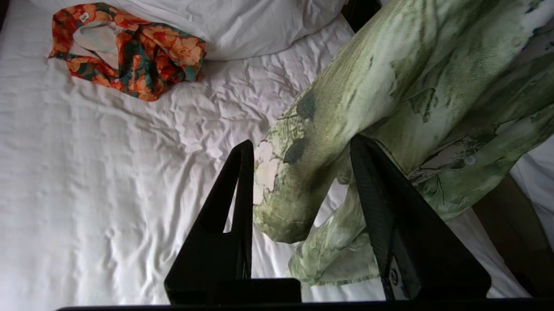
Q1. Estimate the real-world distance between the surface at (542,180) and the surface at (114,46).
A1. Close to 156.4 cm.

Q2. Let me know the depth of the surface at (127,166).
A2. About 68.1 cm.

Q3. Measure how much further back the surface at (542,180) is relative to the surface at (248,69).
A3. 15.9 cm behind.

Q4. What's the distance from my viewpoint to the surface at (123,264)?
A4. It's about 56.6 cm away.

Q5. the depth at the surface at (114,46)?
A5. Approximately 76.9 cm.

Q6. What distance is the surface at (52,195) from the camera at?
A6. Around 61.9 cm.

